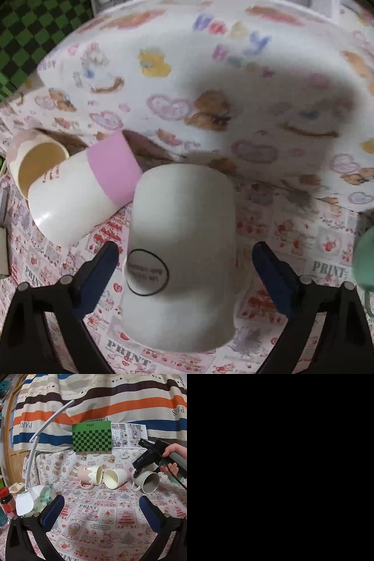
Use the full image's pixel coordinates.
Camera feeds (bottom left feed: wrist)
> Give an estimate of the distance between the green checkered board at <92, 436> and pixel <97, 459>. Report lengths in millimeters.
110 mm.
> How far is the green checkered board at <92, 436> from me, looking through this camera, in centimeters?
36.1 cm.
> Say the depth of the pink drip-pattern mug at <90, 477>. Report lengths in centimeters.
34.3 cm.
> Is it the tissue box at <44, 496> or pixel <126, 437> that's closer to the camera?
The tissue box at <44, 496>.
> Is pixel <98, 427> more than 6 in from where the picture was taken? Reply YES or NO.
YES.
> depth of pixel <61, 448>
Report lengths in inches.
18.1 in.
